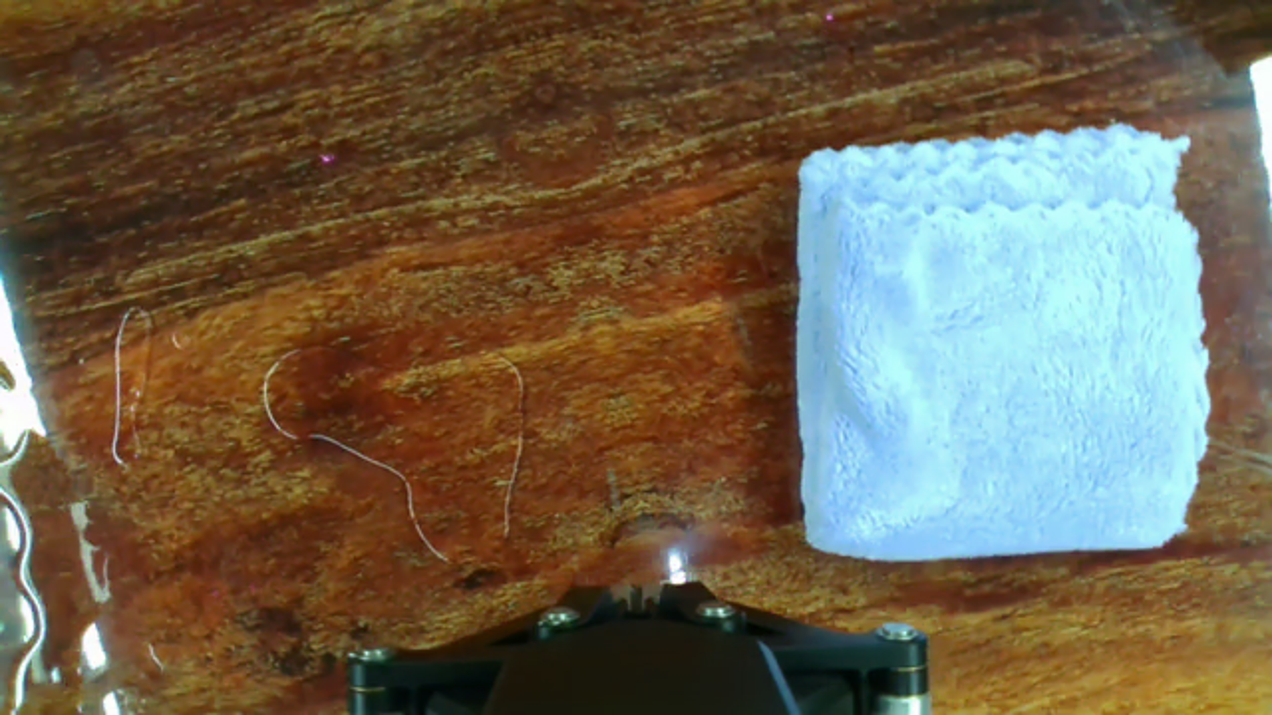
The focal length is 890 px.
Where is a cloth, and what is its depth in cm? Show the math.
Pixel: (1004, 398)
Opposite edges: (990, 142), (1011, 553)
Size in pixels = √((1011 - 990)² + (553 - 142)²) = 412 px
Actual size ≈ 15.7 cm
Depth = focal length · actual size / size in pixels = 890 · 15.7 / 412 = 33.9 cm
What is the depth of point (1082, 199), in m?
0.33
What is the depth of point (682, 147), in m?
0.36
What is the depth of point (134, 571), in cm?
38.9
